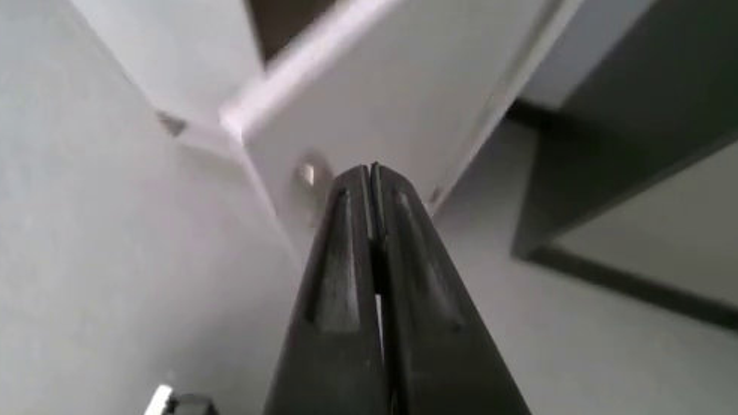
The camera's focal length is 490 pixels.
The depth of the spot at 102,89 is 105.0 centimetres.
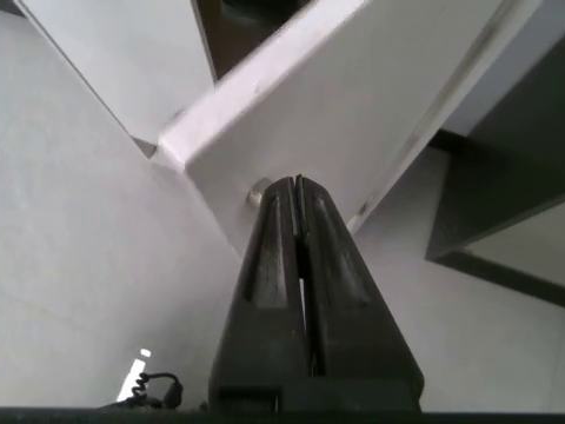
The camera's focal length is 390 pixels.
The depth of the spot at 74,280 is 93.4 centimetres.
